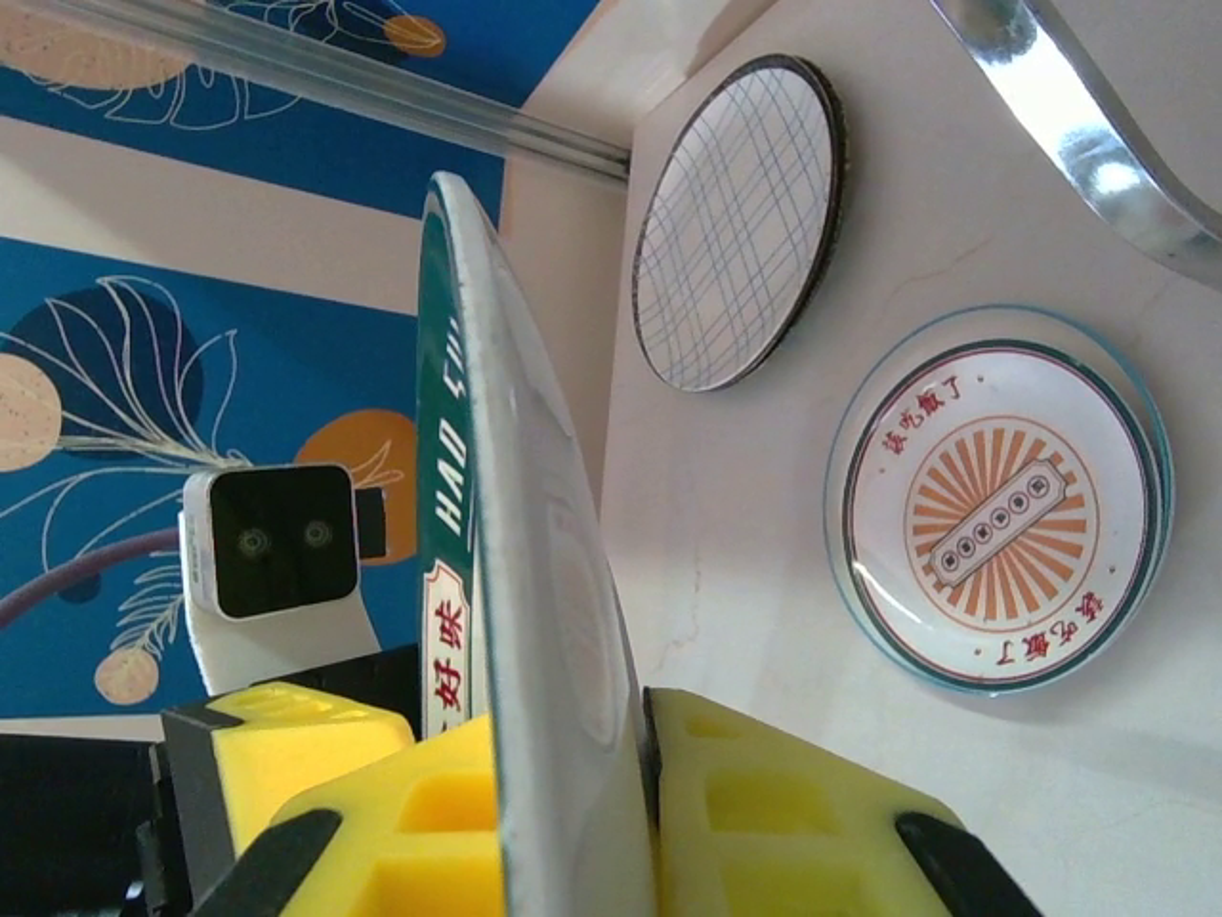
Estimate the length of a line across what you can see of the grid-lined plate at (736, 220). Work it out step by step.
Actual size ≈ 26.1 cm
Edges: (676, 388), (807, 62)
Size in pixels = sqrt((807 - 676)^2 + (388 - 62)^2) = 351 px
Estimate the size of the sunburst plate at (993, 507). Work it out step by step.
Actual size ≈ 19.9 cm
Edges: (925, 675), (1071, 324)
Size in pixels = sqrt((1071 - 925)^2 + (675 - 324)^2) = 380 px
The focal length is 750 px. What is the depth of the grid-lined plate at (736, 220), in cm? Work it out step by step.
Distance from the camera = focal length * actual size / size in pixels = 750 * 26.1 / 351 = 55.8 cm
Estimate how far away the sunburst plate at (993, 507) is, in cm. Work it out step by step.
Distance from the camera = focal length * actual size / size in pixels = 750 * 19.9 / 380 = 39.3 cm
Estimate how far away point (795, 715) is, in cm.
52.1
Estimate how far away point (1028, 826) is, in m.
0.367
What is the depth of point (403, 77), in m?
0.789
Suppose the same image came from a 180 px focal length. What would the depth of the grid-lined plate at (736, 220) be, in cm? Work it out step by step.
Distance from the camera = focal length * actual size / size in pixels = 180 * 26.1 / 351 = 13.4 cm
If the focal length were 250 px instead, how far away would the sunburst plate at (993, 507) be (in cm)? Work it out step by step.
Distance from the camera = focal length * actual size / size in pixels = 250 * 19.9 / 380 = 13.1 cm
